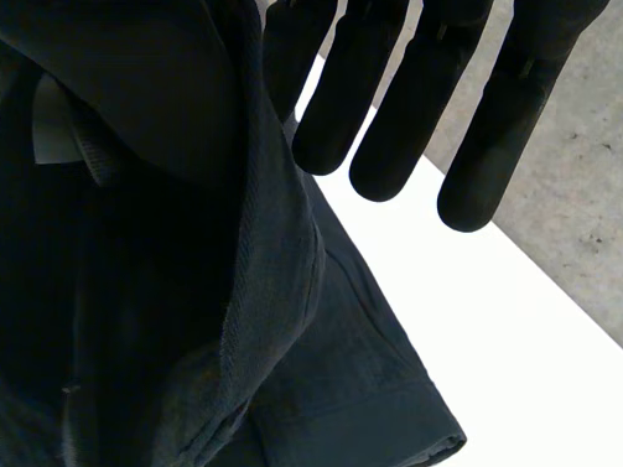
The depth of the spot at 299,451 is twenty-four centimetres.
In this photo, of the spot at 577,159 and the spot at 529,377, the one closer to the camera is the spot at 529,377.
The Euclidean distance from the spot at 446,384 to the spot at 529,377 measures eleven centimetres.
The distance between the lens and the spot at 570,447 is thirty-eight centimetres.
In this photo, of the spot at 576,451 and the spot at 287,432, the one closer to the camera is the spot at 287,432.
